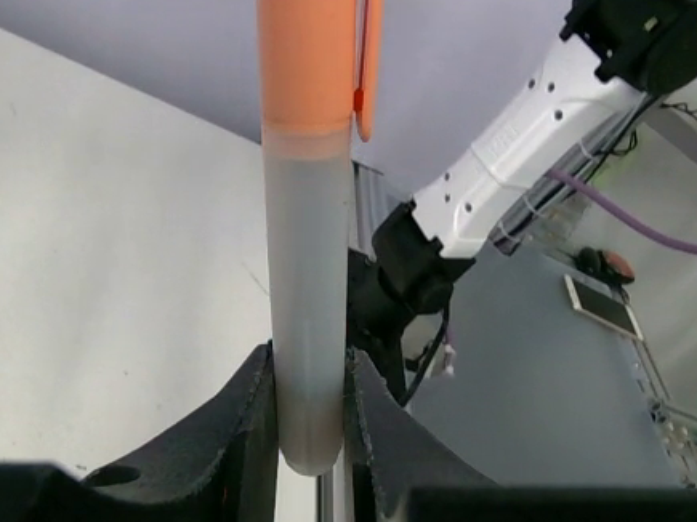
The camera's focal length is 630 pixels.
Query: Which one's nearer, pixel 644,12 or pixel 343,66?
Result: pixel 343,66
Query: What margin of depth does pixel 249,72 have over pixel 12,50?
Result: 4.2 inches
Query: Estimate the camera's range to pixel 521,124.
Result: 18.9 inches
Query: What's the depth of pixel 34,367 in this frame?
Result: 17.5 inches
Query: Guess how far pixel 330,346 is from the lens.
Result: 4.6 inches
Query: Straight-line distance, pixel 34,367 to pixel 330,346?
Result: 15.8 inches
